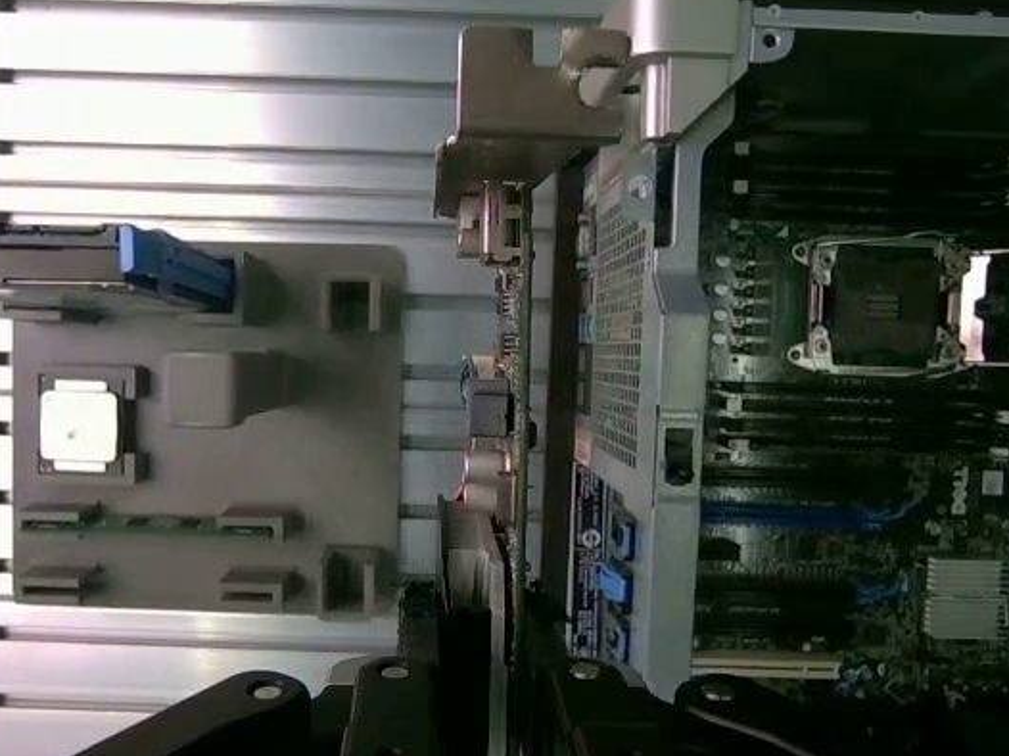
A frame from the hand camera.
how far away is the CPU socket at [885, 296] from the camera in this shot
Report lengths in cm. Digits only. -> 40.7
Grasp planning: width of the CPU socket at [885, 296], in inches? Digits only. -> 3.2
